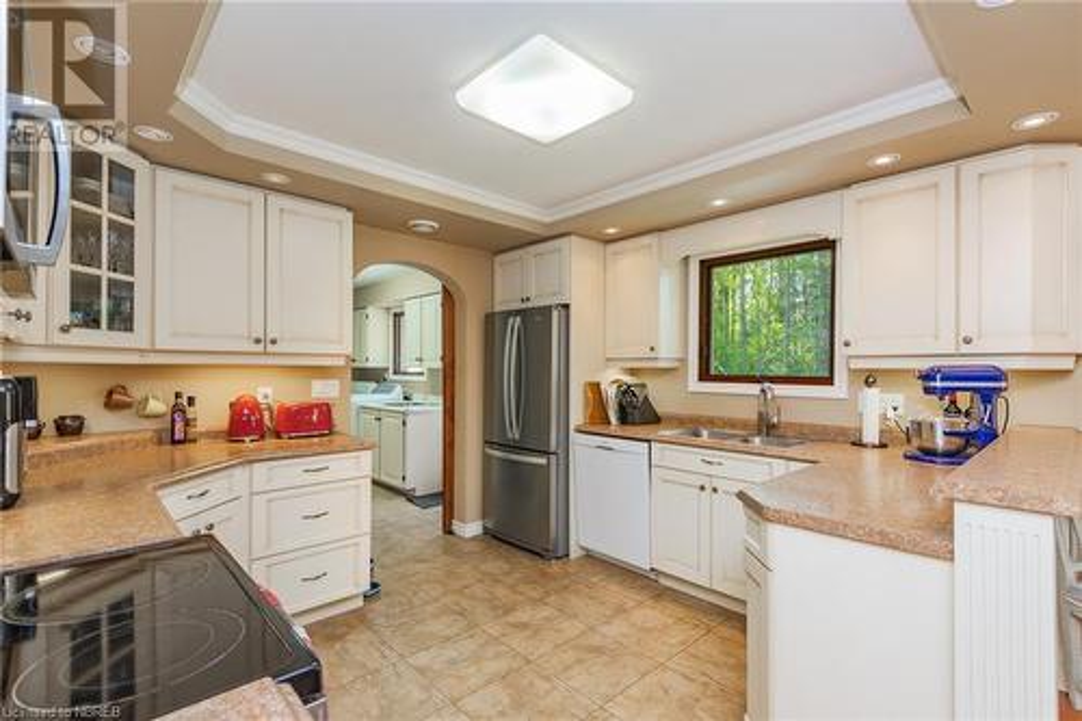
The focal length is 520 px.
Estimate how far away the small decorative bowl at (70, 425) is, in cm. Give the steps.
Edge pixels: (53, 425), (85, 425)
True size ≈ 14.0 cm
Size in pixels = 85 - 53 = 32 px
Depth = focal length * true size / size in pixels = 520 * 14.0 / 32 = 227.5 cm
